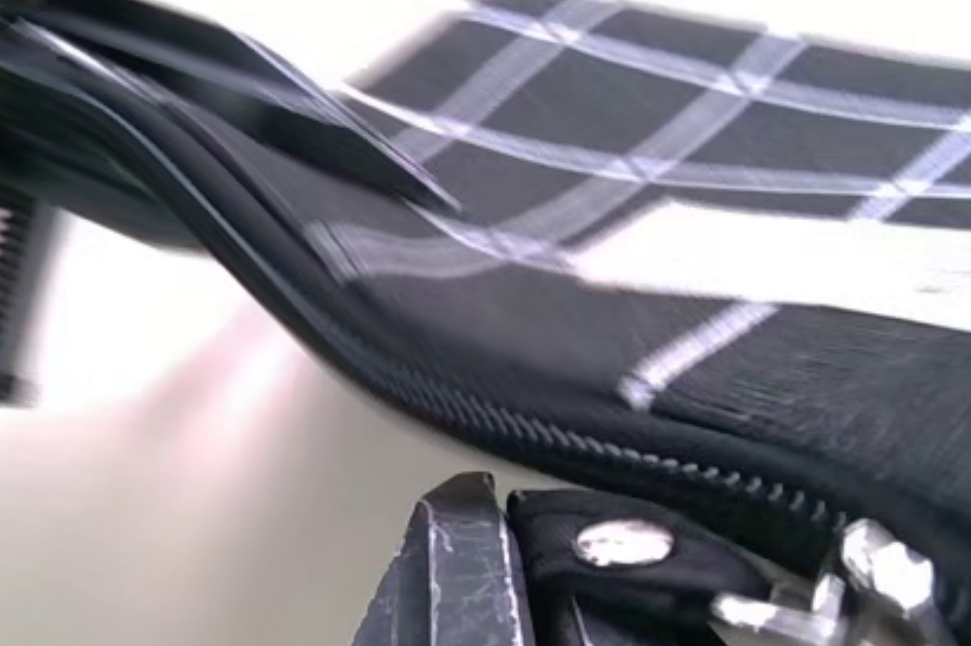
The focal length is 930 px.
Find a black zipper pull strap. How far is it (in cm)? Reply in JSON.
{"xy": [628, 545], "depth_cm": 7.3}
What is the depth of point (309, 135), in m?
0.13
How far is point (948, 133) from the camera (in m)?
0.13
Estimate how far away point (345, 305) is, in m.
0.09
